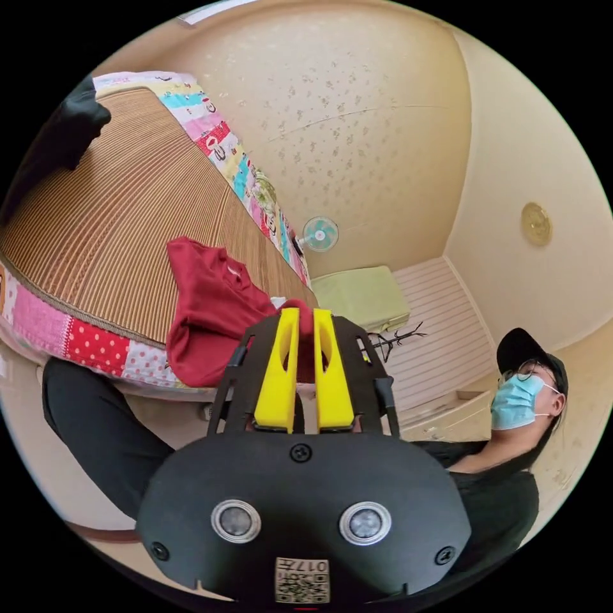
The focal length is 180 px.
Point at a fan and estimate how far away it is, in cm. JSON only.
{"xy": [320, 235], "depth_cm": 178.0}
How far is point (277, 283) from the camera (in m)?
1.040
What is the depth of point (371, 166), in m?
1.416
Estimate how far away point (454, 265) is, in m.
2.666
